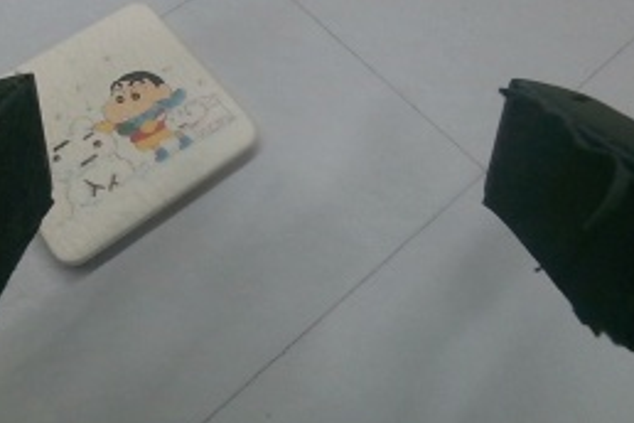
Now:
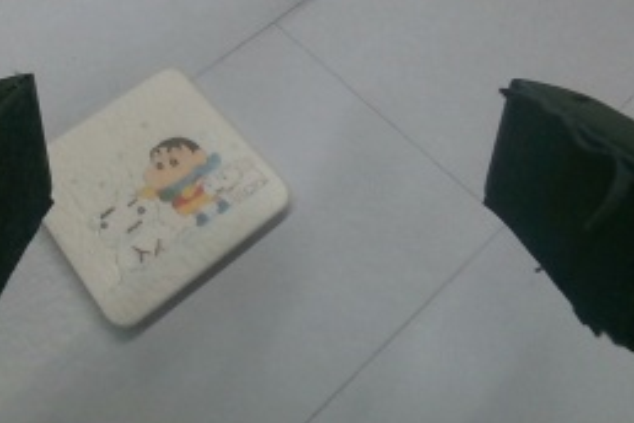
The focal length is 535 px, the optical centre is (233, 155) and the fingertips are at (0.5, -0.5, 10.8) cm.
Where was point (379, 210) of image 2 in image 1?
[352, 153]
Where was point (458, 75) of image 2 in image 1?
[443, 20]
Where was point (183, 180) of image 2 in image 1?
[144, 114]
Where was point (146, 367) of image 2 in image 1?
[94, 307]
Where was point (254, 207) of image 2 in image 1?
[218, 144]
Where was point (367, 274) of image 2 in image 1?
[335, 217]
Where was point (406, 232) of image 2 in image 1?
[380, 176]
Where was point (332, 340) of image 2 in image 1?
[295, 284]
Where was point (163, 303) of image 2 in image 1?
[116, 241]
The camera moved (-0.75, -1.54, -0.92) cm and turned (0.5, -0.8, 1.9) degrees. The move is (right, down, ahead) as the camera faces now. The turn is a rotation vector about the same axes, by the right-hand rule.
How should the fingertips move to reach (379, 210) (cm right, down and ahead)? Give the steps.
Match in image 1: (352, 153)
Lens distortion: small
With the camera's turn undone = (352, 153) rotated by (-0.5, 0.8, -1.9) degrees = (360, 154)
Disparity in y = 154 - 210 = -56 px
Pixels from centre = 154 - 155 = -1 px
Depth = (focal length × move down - pixels from centre × move ahead) / disparity = (535 × (-1.54) - (-1) × (-0.92)) / (-56) = (-823.9 - 0.92) / (-56) = -824.82 / (-56) = 14.7 cm
Right of the camera = (x - centre x) × depth / focal length = (379 - 233) × 14.7 / 535 = 4.0 cm
Down from the camera = (y - centre y) × depth / focal length = (210 - 155) × 14.7 / 535 = 1.5 cm
From the fingertips = (right, down, depth) - fingertips = (4.0, 1.5, 14.7) - (0.5, -0.5, 10.8) = (3.5, 2.0, 3.9) cm
Between the fingers? no
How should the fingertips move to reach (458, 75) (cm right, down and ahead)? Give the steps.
Match in image 1: (443, 20)
Lens distortion: small
With the camera's turn undone = (443, 20) rotated by (-0.5, 0.8, -1.9) degrees = (447, 17)
Disparity in y = 17 - 75 = -58 px
Pixels from centre = 17 - 155 = -138 px
Depth = (focal length × move down - pixels from centre × move ahead) / disparity = (535 × (-1.54) - (-138) × (-0.92)) / (-58) = (-823.9 - 126.96) / (-58) = -950.86 / (-58) = 16.4 cm
Right of the camera = (x - centre x) × depth / focal length = (458 - 233) × 16.4 / 535 = 6.9 cm
Down from the camera = (y - centre y) × depth / focal length = (75 - 155) × 16.4 / 535 = -2.5 cm
From the fingertips = (right, down, depth) - fingertips = (6.9, -2.5, 16.4) - (0.5, -0.5, 10.8) = (6.4, -2.0, 5.6) cm
Between the fingers? no
